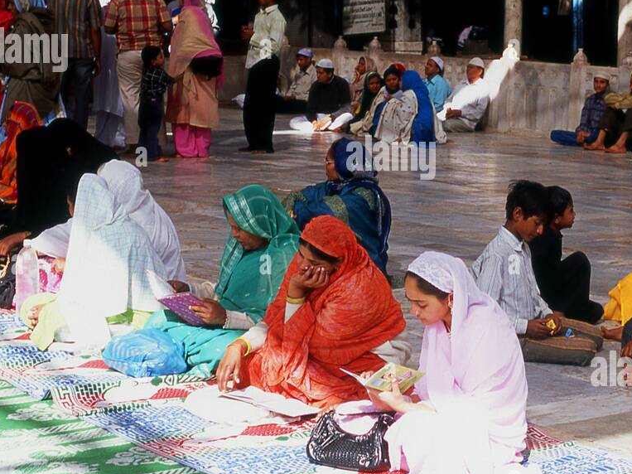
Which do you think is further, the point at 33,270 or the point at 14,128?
the point at 14,128

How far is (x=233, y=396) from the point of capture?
17.4 feet

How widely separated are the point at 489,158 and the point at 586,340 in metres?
7.71

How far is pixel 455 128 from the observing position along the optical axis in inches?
636

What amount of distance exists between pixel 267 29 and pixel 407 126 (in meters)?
1.66

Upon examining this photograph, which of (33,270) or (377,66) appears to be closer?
(33,270)

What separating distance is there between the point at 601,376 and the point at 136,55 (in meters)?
7.57

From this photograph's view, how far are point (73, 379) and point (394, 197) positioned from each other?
5.32 meters

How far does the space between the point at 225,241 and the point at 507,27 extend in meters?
9.30

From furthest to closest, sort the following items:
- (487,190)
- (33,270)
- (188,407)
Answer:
(487,190), (33,270), (188,407)

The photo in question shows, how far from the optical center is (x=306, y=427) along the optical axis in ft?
16.7

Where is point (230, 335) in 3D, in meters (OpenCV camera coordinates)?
(-0.35, 0.40, 5.94)

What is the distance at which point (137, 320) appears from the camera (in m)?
6.35

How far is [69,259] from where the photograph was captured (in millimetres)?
6374

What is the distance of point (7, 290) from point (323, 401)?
248 cm

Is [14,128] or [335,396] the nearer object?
[335,396]

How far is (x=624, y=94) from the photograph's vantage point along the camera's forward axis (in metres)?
14.1

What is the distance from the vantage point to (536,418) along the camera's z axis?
5119 mm

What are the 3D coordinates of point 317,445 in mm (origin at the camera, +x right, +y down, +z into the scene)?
(6, 656, 4596)

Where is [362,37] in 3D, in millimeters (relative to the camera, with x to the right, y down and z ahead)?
(619, -2664, 19333)

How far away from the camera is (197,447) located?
4.83 metres

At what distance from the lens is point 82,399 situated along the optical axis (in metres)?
5.49

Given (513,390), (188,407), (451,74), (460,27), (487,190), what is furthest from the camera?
(460,27)
